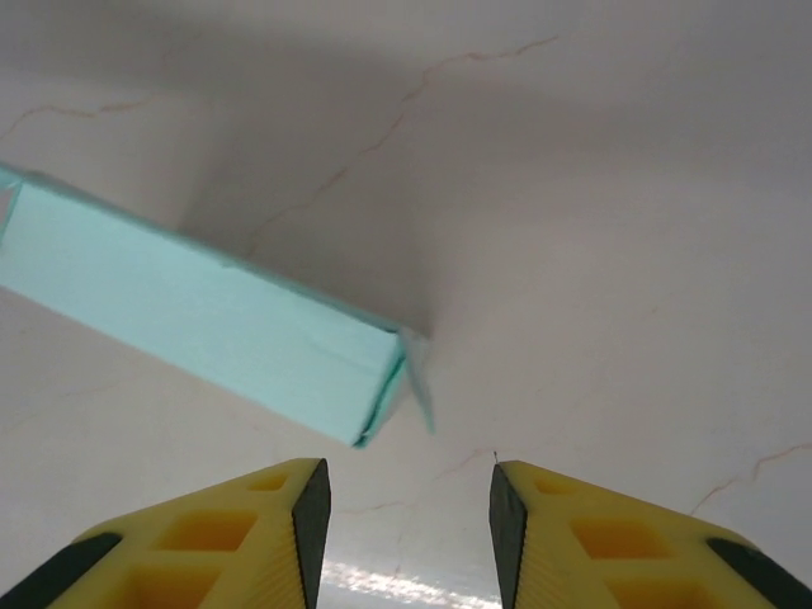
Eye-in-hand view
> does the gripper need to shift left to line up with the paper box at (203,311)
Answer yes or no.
Yes.
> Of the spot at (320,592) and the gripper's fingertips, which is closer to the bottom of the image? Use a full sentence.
The spot at (320,592) is nearer the bottom of the image than the gripper's fingertips.
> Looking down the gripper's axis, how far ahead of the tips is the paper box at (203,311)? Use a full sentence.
Measured along the approach axis, the fingertips are short of the paper box at (203,311) by 0.078 m.
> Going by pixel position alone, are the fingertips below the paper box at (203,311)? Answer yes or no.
Yes.
